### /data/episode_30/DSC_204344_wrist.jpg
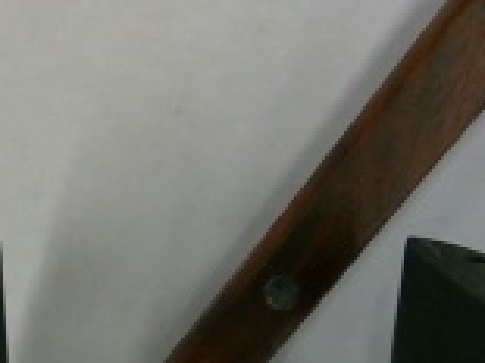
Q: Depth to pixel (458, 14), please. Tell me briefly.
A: Along the camera's viewing axis, pixel (458, 14) is 121 mm out.
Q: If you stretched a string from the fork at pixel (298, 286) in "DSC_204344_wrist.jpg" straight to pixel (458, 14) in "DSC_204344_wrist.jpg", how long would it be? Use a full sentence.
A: The real-world distance between the fork at pixel (298, 286) in "DSC_204344_wrist.jpg" and pixel (458, 14) in "DSC_204344_wrist.jpg" is approximately 53 mm.
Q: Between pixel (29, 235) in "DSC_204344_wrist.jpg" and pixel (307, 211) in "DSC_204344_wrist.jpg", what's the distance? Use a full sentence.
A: The segment joining pixel (29, 235) in "DSC_204344_wrist.jpg" and pixel (307, 211) in "DSC_204344_wrist.jpg" has a length of 50 mm.
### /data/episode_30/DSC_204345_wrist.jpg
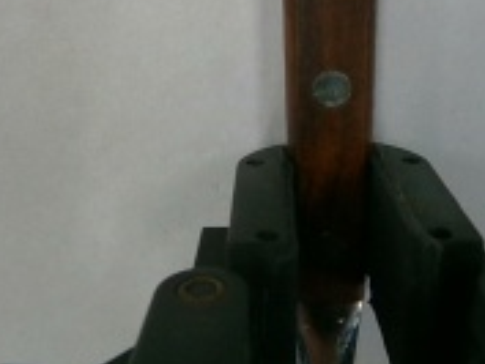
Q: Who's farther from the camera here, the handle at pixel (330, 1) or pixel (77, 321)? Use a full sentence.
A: Comparing how far the handle at pixel (330, 1) and pixel (77, 321) are from the camera, the farther is pixel (77, 321).
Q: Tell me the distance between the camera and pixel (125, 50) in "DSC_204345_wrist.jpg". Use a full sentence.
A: From where the picture was taken, pixel (125, 50) in "DSC_204345_wrist.jpg" is about 104 mm away.
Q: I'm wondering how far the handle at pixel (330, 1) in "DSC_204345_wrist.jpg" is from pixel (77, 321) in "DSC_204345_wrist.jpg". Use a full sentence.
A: The distance of pixel (77, 321) in "DSC_204345_wrist.jpg" from the handle at pixel (330, 1) in "DSC_204345_wrist.jpg" is about 77 mm.
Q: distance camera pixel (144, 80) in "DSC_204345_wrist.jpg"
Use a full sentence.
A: Judging by eye, pixel (144, 80) in "DSC_204345_wrist.jpg" is 105 mm from the camera.
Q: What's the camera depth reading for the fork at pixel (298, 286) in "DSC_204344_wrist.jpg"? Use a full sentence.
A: The fork at pixel (298, 286) in "DSC_204344_wrist.jpg" sits 120 mm from the camera.
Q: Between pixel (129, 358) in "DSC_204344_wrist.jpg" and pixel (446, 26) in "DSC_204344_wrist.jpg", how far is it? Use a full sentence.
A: The 3D distance between pixel (446, 26) in "DSC_204344_wrist.jpg" and pixel (129, 358) in "DSC_204344_wrist.jpg" comes to 79 mm.
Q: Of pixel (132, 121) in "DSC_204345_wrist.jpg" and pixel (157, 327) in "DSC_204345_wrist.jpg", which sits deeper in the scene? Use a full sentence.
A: For pixel (132, 121) in "DSC_204345_wrist.jpg" versus pixel (157, 327) in "DSC_204345_wrist.jpg", the deeper object is pixel (132, 121) in "DSC_204345_wrist.jpg".
